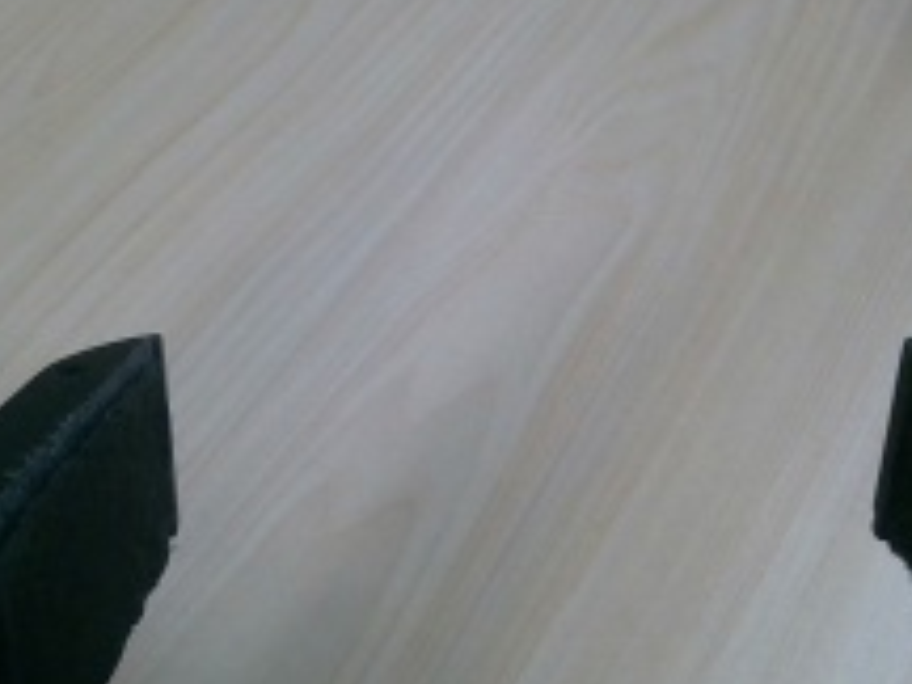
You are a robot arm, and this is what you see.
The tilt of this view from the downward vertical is 25°.
